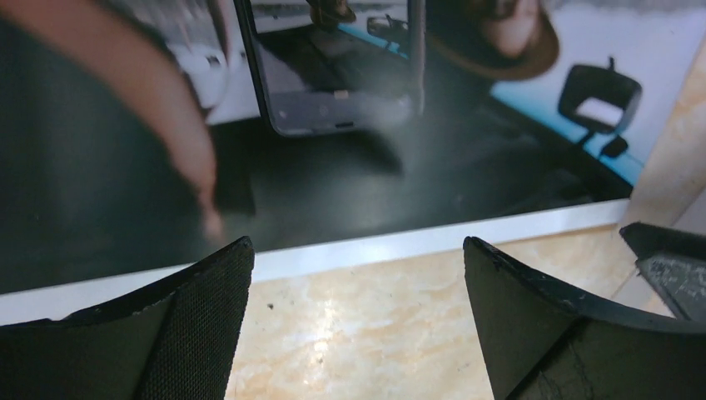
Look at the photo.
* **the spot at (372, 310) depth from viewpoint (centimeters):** 22.2
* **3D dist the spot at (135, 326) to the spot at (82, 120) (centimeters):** 9.9
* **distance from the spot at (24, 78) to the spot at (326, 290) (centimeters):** 15.6
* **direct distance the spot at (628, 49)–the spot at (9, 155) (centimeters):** 26.9
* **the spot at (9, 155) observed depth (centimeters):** 12.9
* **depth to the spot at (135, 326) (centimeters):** 7.0
